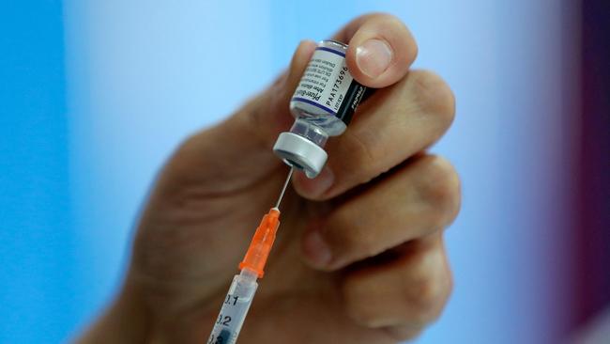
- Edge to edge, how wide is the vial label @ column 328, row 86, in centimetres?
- 2.0 centimetres
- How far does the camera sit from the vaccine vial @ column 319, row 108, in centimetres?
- 21.3 centimetres
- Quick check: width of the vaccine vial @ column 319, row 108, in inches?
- 0.6 inches
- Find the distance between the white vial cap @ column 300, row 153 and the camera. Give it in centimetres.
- 21.1 centimetres
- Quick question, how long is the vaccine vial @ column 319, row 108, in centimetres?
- 3.3 centimetres
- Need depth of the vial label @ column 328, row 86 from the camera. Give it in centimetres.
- 21.3 centimetres
